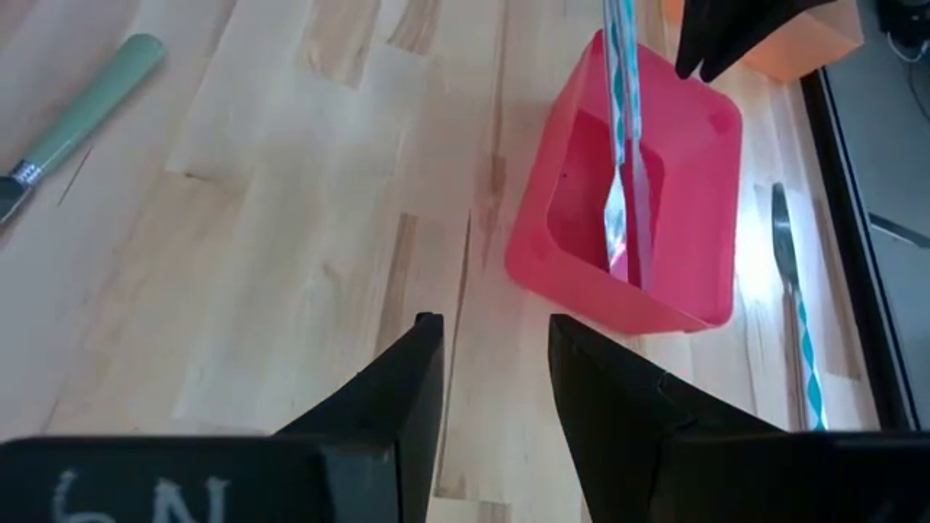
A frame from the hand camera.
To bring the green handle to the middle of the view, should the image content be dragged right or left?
right
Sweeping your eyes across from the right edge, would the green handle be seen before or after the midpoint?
after
